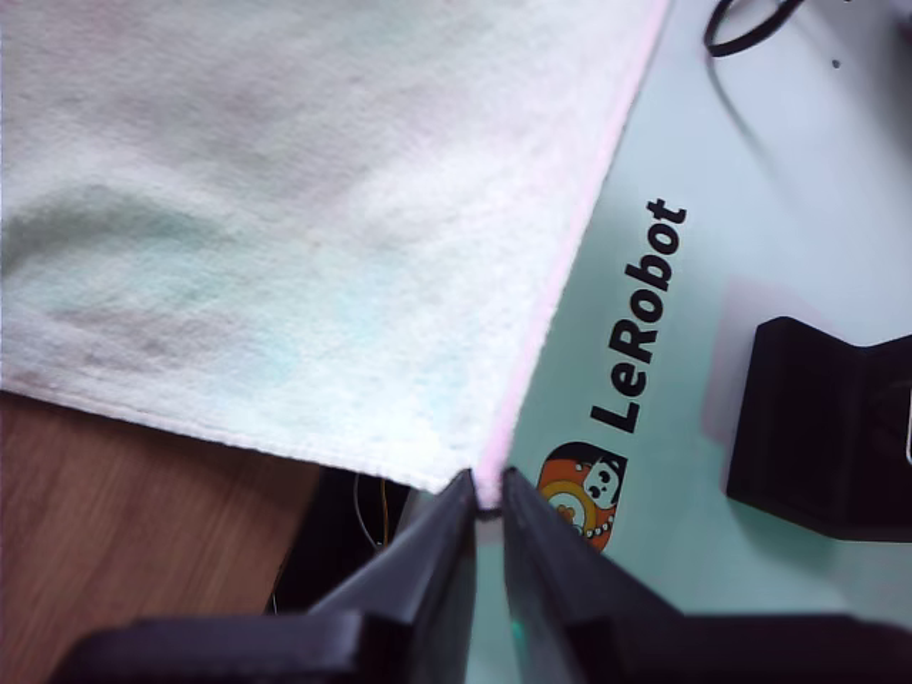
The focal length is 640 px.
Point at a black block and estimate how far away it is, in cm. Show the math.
Pixel: (827, 429)
Edge pixels: (816, 530), (843, 341)
Size in the image = √((843 - 816)² + (530 - 341)²) = 191 px
Real size ≈ 8.6 cm
Distance = focal length × real size / size in the image = 640 × 8.6 / 191 = 28.8 cm
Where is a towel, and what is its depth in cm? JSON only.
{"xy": [287, 230], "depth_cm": 21.6}
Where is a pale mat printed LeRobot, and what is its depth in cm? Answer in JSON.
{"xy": [641, 315], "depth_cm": 29.4}
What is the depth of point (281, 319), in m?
0.21
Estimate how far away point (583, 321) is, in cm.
28.6
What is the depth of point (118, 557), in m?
0.21
